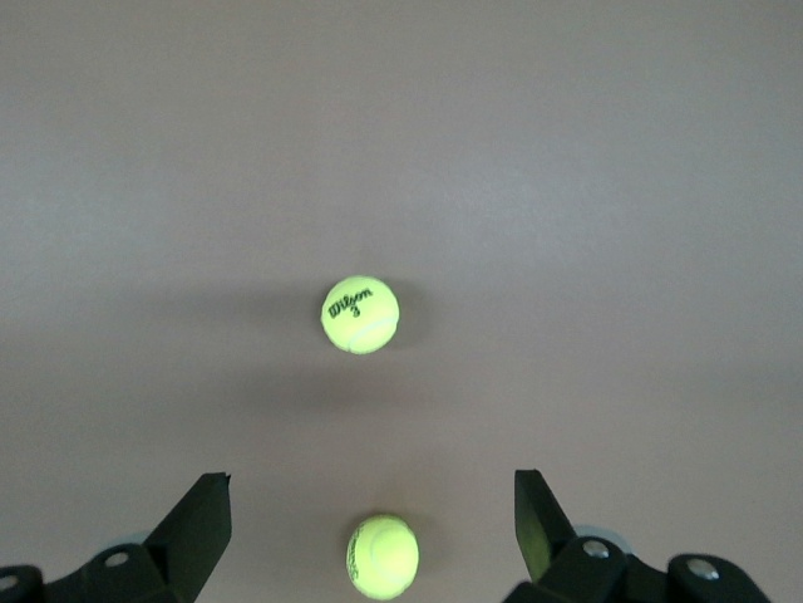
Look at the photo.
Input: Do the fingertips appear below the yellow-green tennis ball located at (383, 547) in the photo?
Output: No.
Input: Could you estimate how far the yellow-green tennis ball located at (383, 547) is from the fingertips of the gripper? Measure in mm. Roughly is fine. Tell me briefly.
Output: Close to 314 mm.
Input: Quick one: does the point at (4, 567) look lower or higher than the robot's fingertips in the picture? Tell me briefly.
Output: The point at (4, 567) is lower in the picture.
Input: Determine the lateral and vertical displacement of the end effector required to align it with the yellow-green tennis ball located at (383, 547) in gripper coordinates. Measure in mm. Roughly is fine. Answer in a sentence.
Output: You'd move 6 mm left and 190 mm down.
